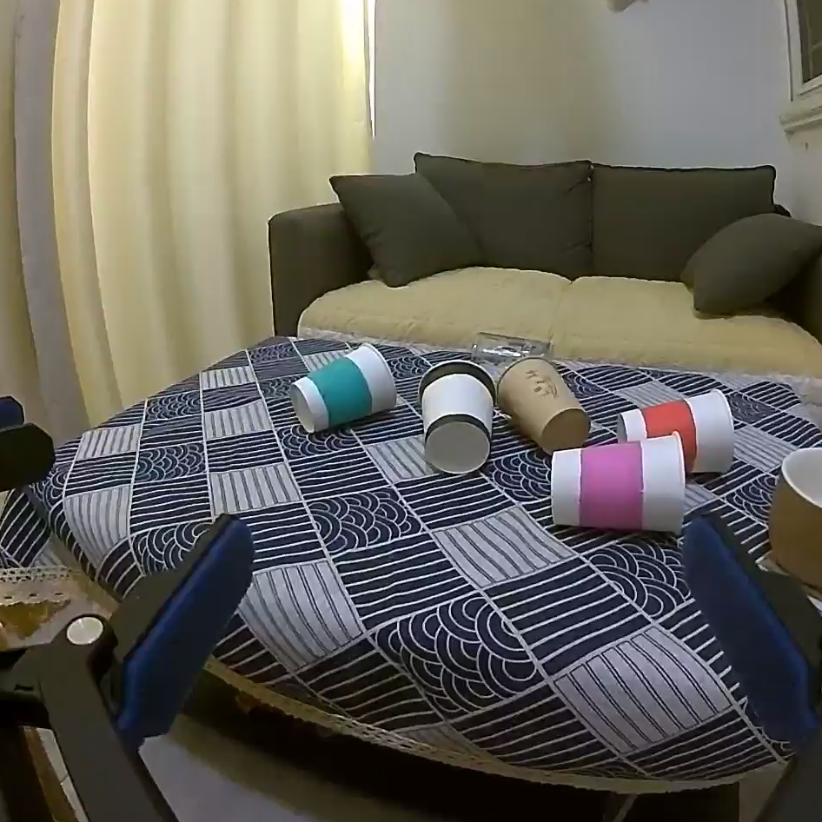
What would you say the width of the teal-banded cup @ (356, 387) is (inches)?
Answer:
Roughly 2.5 inches
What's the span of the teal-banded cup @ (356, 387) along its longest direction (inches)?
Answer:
Roughly 4.2 inches
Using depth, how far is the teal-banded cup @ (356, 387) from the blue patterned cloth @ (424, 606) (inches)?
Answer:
Roughly 10.8 inches
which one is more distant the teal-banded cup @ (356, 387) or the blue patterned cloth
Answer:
The teal-banded cup
